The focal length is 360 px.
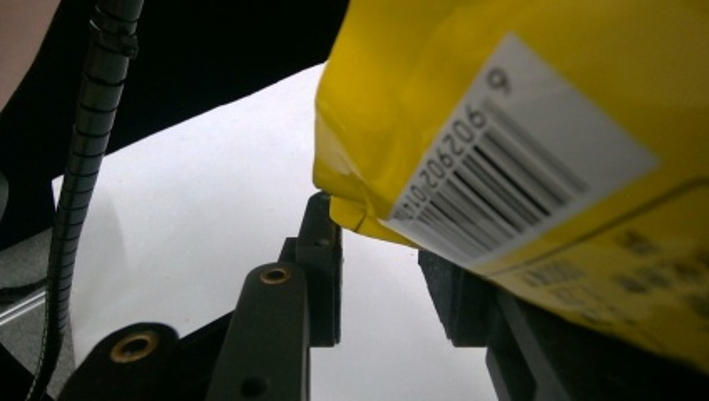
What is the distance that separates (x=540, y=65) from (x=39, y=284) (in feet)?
4.853

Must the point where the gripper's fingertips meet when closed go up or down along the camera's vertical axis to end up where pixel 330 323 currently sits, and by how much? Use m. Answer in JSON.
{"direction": "down", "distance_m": 0.021}

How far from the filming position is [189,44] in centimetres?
75.2

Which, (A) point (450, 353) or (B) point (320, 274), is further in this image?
(A) point (450, 353)

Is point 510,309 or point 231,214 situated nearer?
point 510,309

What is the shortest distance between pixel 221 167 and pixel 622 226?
0.337m

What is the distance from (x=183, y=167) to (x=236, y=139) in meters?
0.058

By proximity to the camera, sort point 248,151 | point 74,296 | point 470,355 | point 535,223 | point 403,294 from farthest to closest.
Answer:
point 248,151
point 74,296
point 403,294
point 470,355
point 535,223

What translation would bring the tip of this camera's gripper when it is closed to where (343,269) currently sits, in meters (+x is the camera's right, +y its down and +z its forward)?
(-0.016, 0.042, 0.140)

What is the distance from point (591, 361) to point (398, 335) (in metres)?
0.174

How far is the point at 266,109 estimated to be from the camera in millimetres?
394

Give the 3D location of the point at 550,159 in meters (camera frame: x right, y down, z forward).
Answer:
(0.023, -0.005, 0.043)

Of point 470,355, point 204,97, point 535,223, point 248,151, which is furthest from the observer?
point 204,97

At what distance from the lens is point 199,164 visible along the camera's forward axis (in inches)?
13.67

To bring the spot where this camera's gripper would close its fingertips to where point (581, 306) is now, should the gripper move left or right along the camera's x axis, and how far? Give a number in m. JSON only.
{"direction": "right", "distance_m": 0.027}

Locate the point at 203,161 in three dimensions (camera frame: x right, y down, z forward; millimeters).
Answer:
(-145, -37, 349)

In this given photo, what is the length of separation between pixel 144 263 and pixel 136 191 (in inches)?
3.44

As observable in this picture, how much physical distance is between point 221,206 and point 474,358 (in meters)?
0.224

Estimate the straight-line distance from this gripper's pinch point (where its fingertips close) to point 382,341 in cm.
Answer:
13.0

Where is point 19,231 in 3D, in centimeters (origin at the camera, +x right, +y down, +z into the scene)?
(-97.0, 9.1, 104.7)

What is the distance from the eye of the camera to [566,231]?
0.048m

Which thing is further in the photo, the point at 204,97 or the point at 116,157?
the point at 204,97

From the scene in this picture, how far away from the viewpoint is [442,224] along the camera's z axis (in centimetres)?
6.3

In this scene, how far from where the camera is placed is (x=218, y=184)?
32.6cm

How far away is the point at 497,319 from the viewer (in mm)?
76

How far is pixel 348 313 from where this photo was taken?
0.758 ft

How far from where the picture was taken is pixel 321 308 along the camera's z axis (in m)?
0.081
